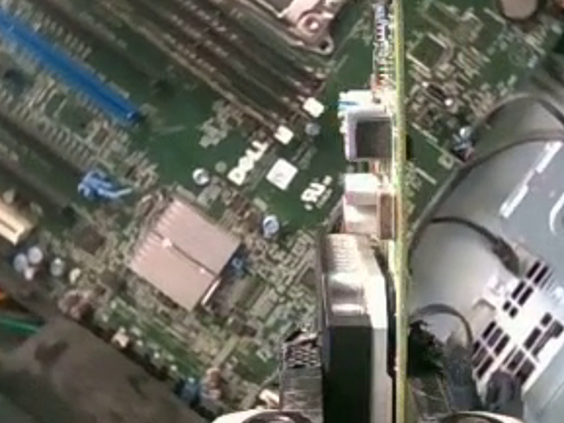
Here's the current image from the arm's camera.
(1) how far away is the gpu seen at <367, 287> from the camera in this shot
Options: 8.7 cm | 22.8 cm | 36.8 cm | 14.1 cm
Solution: 14.1 cm
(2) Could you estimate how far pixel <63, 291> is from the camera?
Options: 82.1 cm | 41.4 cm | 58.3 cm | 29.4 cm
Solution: 41.4 cm
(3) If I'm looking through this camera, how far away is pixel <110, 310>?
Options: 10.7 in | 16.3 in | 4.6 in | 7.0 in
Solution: 16.3 in
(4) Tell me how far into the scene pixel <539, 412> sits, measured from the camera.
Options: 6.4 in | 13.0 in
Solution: 13.0 in
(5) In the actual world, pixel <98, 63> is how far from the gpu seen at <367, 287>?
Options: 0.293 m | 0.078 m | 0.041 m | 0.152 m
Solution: 0.293 m
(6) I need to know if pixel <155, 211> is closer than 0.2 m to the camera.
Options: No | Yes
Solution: No
